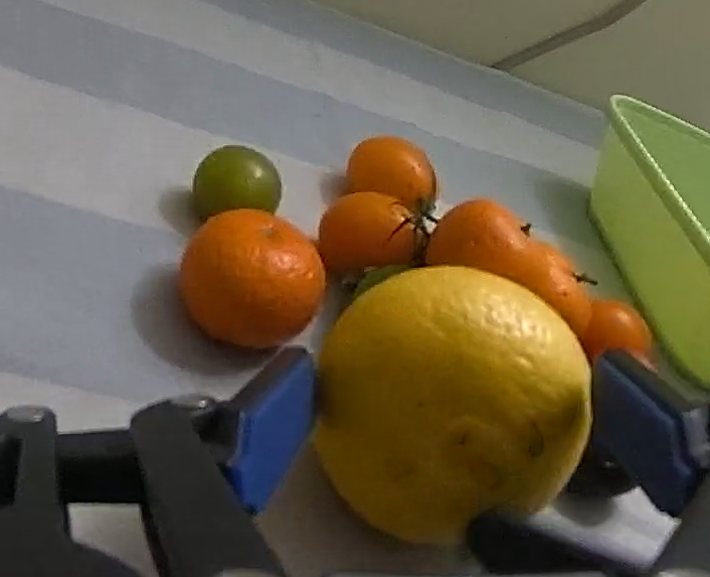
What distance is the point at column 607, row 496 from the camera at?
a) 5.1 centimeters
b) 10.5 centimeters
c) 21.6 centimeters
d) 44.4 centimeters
c)
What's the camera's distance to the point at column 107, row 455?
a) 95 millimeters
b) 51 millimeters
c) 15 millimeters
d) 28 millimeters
a)
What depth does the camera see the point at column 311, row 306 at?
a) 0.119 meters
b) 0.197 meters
b)
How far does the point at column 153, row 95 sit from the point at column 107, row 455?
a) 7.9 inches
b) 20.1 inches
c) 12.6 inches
a)
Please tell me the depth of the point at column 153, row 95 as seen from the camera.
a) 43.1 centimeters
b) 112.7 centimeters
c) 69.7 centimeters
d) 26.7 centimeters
d)
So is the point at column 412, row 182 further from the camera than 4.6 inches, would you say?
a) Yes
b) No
a)
